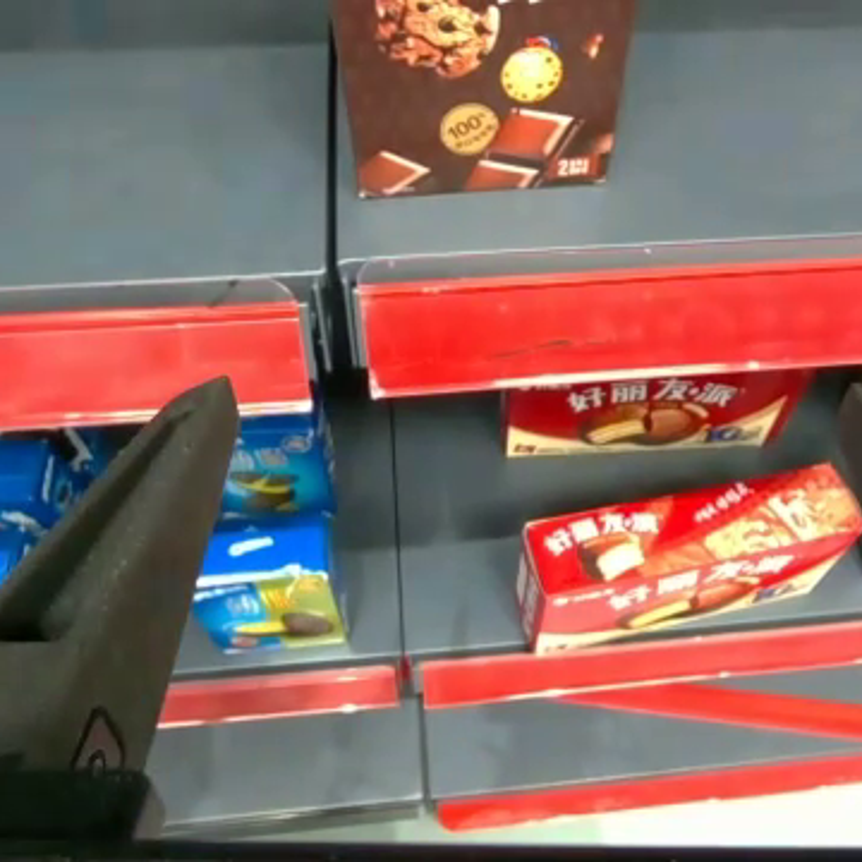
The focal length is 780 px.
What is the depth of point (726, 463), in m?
0.731
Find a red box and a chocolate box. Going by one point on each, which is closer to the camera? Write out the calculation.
Red box: at (638, 566), depth ≈ 56.1 cm
Chocolate box: at (482, 80), depth ≈ 28.4 cm
Depths: 28.4 < 56.1
Closer to the camera: chocolate box
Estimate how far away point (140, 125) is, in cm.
32.6
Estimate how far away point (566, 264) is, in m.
0.306
